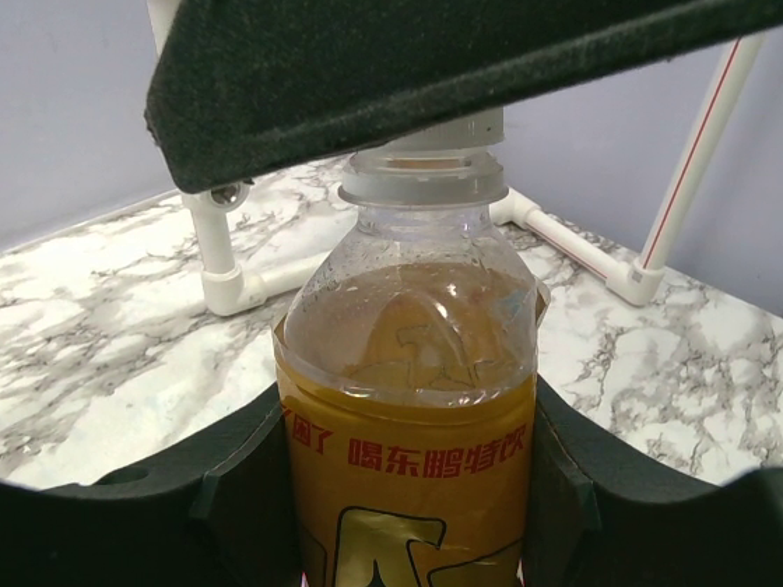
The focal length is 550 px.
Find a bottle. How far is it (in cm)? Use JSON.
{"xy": [406, 340], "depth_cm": 9.2}
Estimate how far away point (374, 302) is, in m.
0.094
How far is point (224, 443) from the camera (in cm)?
9.0
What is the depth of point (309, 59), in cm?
6.0
